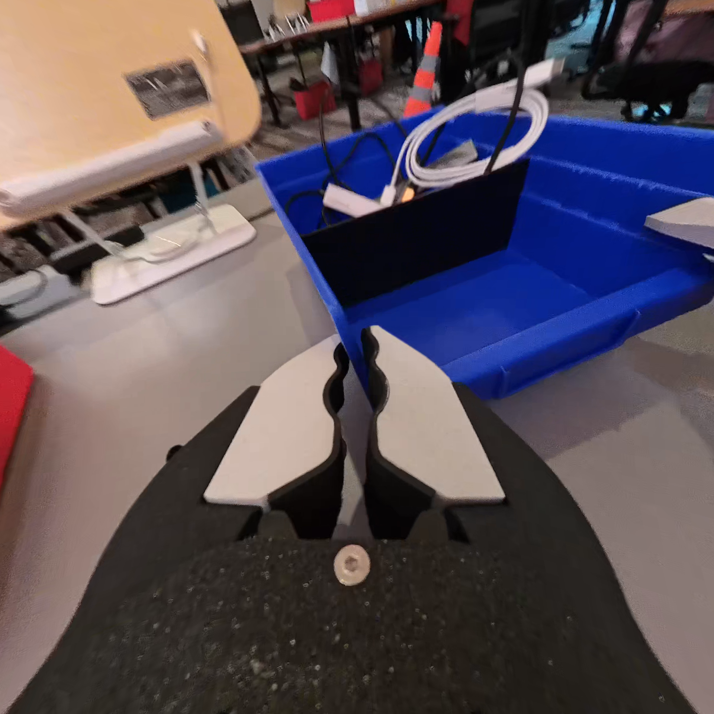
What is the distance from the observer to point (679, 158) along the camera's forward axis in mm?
162

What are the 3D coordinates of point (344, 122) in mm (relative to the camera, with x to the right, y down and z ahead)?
(-140, -2554, 3268)

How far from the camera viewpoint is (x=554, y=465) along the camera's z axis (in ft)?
0.566

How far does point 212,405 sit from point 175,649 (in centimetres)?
22.5

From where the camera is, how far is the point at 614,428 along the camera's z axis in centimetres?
17.9

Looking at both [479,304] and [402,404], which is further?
[479,304]

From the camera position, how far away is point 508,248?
282 millimetres

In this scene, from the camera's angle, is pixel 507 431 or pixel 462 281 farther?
pixel 462 281

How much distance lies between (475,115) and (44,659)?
0.486 meters

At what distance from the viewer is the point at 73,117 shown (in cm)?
28.3

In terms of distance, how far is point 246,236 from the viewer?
0.422 meters

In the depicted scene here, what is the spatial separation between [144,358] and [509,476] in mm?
338

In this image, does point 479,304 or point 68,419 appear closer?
point 479,304

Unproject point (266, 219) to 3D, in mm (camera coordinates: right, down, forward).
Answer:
(-138, -210, 457)

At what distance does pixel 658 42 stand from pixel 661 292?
198.0 cm

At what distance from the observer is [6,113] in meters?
0.265

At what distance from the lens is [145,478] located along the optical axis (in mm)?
213

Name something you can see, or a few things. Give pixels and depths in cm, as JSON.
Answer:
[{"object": "white hub", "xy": [347, 200], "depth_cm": 28.5}, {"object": "blue bin", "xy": [502, 370], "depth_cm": 13.8}]
